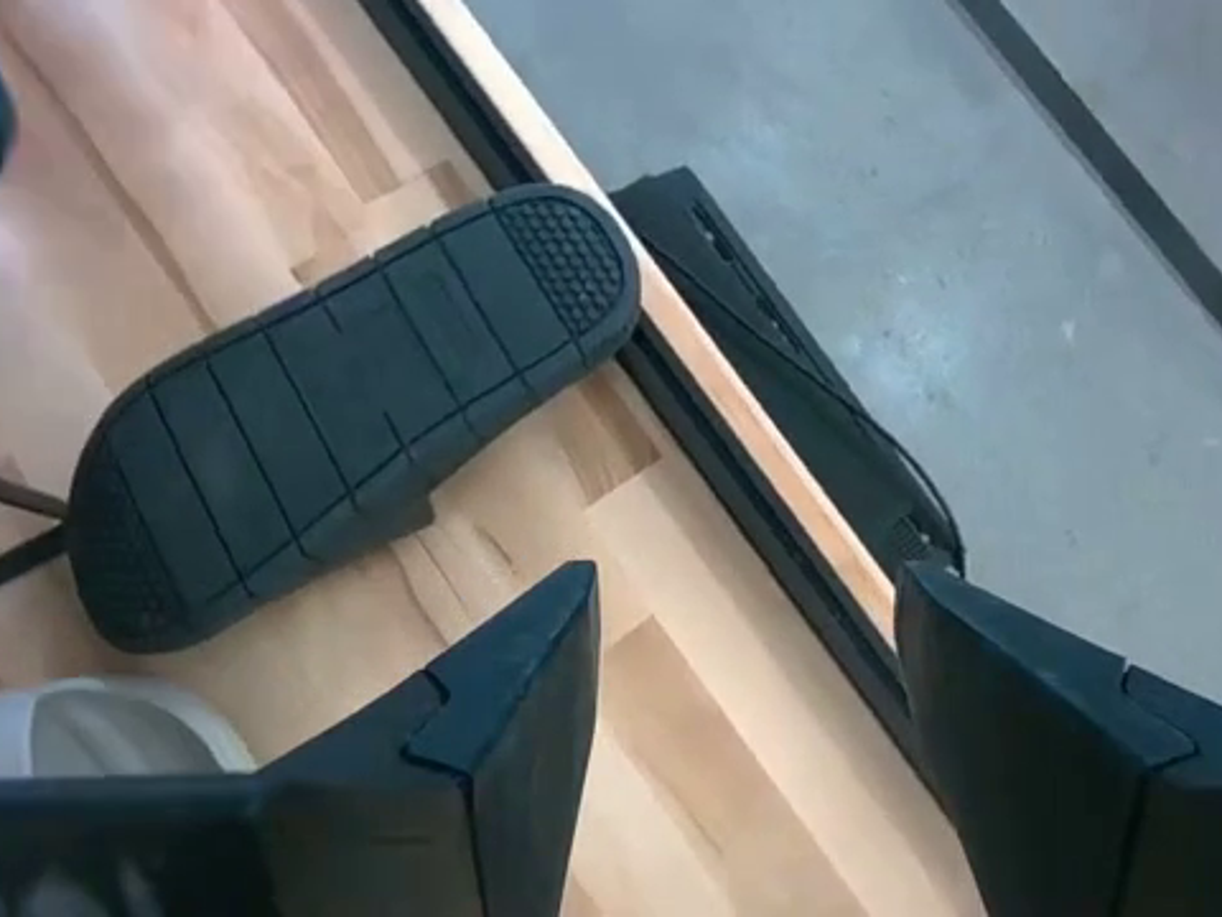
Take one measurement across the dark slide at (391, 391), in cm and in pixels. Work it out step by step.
Physical size ≈ 23.1 cm
Opposite edges: (71, 558), (636, 265)
Size in pixels = √((636 - 71)² + (558 - 265)²) = 636 px
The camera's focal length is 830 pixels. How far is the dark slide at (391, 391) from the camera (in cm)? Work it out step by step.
Depth = focal length × physical size / size in pixels = 830 × 23.1 / 636 = 30.1 cm
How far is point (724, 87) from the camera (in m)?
1.38
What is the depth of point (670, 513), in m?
0.37
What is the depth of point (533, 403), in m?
0.31
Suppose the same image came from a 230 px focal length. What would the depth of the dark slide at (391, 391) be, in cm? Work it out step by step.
Depth = focal length × physical size / size in pixels = 230 × 23.1 / 636 = 8.4 cm
